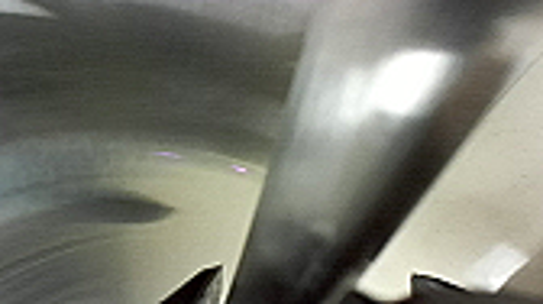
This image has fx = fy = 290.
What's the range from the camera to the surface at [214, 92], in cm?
approx. 12.3 centimeters
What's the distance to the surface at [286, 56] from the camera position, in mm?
approx. 112 millimeters
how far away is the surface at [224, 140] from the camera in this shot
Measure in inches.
approx. 5.9 inches
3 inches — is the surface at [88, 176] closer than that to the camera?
no
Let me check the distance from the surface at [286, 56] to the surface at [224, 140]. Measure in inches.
approx. 2.2 inches
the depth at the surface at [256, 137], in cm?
approx. 15.0 centimeters
